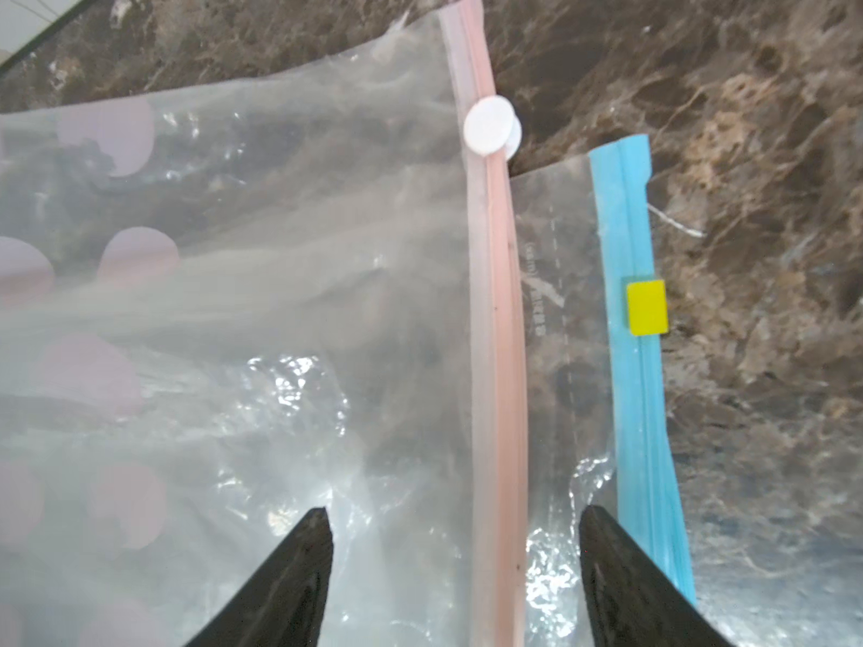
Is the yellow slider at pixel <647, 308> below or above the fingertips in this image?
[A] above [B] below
A
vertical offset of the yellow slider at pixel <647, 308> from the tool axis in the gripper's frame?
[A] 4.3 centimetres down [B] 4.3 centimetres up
B
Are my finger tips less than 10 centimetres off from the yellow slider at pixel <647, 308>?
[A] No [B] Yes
B
